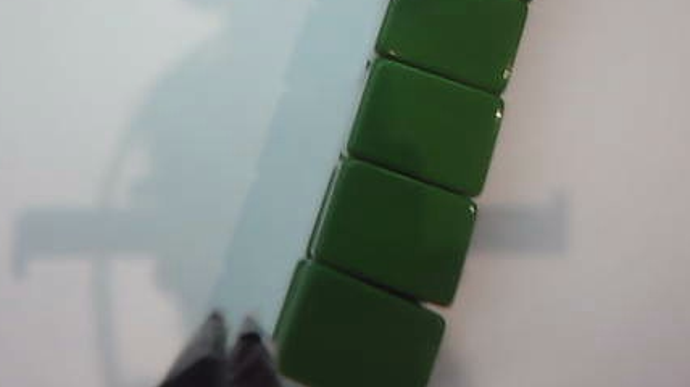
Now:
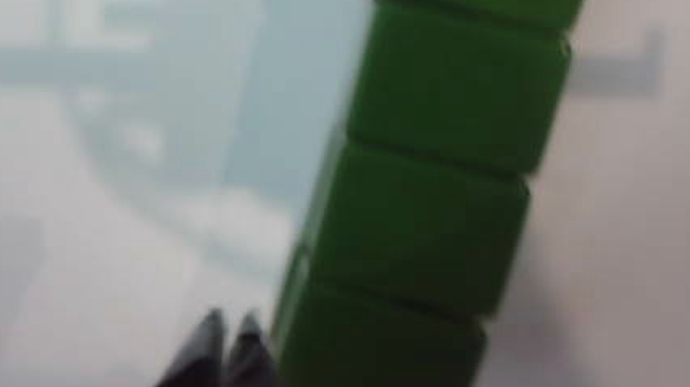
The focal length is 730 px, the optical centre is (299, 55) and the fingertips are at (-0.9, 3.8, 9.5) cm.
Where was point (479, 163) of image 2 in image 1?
[441, 183]
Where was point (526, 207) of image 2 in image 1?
[473, 223]
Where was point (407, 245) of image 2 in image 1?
[387, 241]
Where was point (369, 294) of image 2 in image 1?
[358, 278]
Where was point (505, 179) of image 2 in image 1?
[460, 195]
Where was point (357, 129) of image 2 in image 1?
[354, 148]
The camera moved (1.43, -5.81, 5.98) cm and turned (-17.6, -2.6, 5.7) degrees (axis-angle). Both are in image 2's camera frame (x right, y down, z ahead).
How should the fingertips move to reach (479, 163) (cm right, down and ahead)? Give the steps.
Match in image 1: (441, 183)
Lens distortion: small
Corrected for the turn = (441, 183) rotated by (17.6, 2.6, -5.7) degrees = (476, -59)
Parallax in y = -59 - 163 = -222 px
Pixels from centre = -59 - 55 = -114 px
Depth = (focal length * move down - pixels from centre * move ahead) / parallax = (730 * (-5.81) - (-114) * 5.98) / (-222) = (-4241.3 - (-681.72)) / (-222) = -3559.58 / (-222) = 16.0 cm
Right of the camera = (x - centre x) * depth / focal length = (479 - 299) * 16.0 / 730 = 3.9 cm
Down from the camera = (y - centre y) * depth / focal length = (163 - 55) * 16.0 / 730 = 2.4 cm
Offset = (right, down, depth) - fingertips = (3.9, 2.4, 16.0) - (-0.9, 3.8, 9.5) = (4.8, -1.4, 6.5) cm
Between the fingers? no
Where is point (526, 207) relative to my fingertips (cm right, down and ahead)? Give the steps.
Match in image 1: (473, 223)
Lens distortion: small
Corrected for the turn = (473, 223) rotated by (17.6, 2.6, -5.7) degrees = (510, -23)
Parallax in y = -23 - 207 = -230 px
Pixels from centre = -23 - 55 = -78 px
Depth = (focal length * move down - pixels from centre * move ahead) / parallax = (730 * (-5.81) - (-78) * 5.98) / (-230) = (-4241.3 - (-466.44)) / (-230) = -3774.86 / (-230) = 16.4 cm
Right of the camera = (x - centre x) * depth / focal length = (526 - 299) * 16.4 / 730 = 5.1 cm
Down from the camera = (y - centre y) * depth / focal length = (207 - 55) * 16.4 / 730 = 3.4 cm
Offset = (right, down, depth) - fingertips = (5.1, 3.4, 16.4) - (-0.9, 3.8, 9.5) = (6.0, -0.4, 6.9) cm
Between the fingers? no
